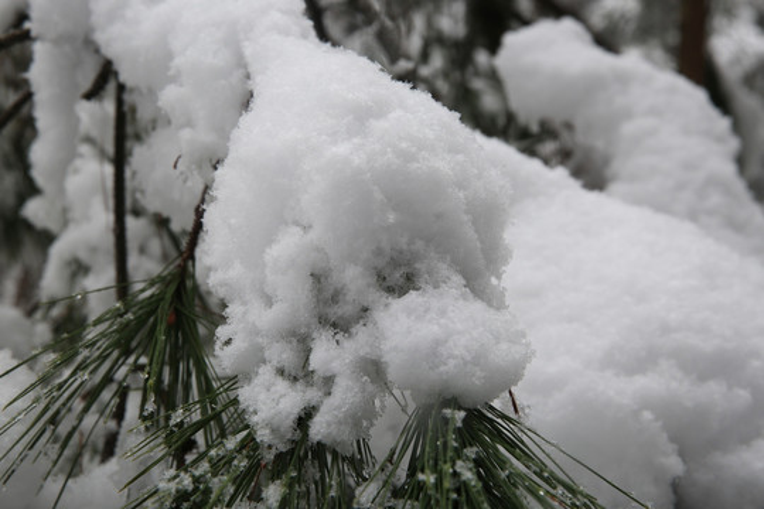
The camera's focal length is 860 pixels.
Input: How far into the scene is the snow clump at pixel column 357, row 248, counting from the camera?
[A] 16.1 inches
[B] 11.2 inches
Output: [A] 16.1 inches
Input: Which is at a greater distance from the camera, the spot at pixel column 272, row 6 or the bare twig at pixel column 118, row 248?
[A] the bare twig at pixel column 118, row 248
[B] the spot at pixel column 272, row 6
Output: [A] the bare twig at pixel column 118, row 248
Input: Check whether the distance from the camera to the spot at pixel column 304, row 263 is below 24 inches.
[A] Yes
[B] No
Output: [A] Yes
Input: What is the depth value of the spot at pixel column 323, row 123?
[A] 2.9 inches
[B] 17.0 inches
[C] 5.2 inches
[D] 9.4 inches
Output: [B] 17.0 inches
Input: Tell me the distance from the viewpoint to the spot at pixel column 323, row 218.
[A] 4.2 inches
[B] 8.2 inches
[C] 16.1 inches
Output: [C] 16.1 inches
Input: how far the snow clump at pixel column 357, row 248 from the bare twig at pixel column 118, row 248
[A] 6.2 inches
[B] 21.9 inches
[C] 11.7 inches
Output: [C] 11.7 inches
